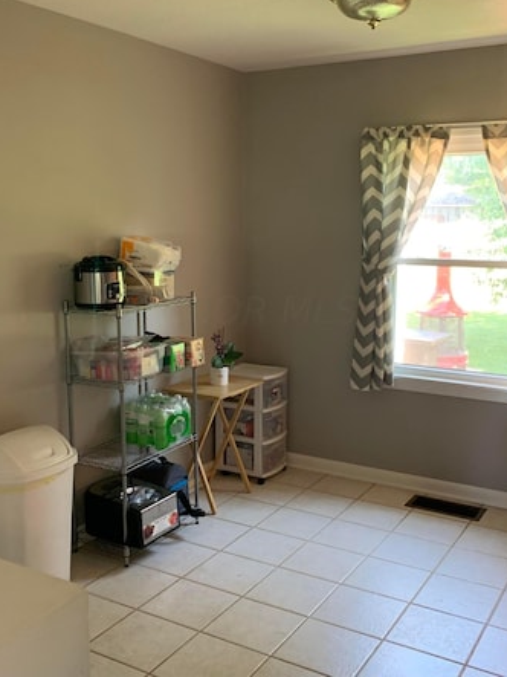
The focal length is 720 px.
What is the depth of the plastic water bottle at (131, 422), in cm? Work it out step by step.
Opposite edges: (132, 399), (131, 445)
Physical size ≈ 23.2 cm
Size in the image = √((132 − 131)² + (445 − 399)²) = 46 px
Depth = focal length × physical size ÷ size in the image = 720 × 23.2 ÷ 46 = 363.1 cm
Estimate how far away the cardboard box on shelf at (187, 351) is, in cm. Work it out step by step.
Opposite edges: (171, 351), (204, 351)
Physical size ≈ 17.2 cm
Size in the image = 204 − 171 = 33 px
Depth = focal length × physical size ÷ size in the image = 720 × 17.2 ÷ 33 = 375.3 cm
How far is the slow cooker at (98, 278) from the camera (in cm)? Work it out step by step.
Opposite edges: (98, 255), (98, 308)
Physical size ≈ 24.2 cm
Size in the image = 308 − 255 = 53 px
Depth = focal length × physical size ÷ size in the image = 720 × 24.2 ÷ 53 = 328.8 cm
